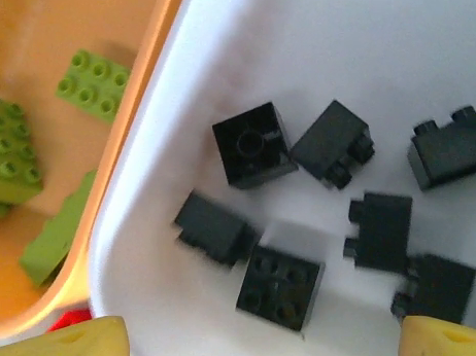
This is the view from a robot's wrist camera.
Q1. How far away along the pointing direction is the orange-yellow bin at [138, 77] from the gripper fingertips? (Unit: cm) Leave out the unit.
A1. 10.1

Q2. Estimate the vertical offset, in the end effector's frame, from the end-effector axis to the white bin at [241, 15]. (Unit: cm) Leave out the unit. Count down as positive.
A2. -6.1

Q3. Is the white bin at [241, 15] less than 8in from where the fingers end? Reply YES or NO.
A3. YES

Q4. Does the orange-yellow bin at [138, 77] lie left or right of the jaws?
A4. left

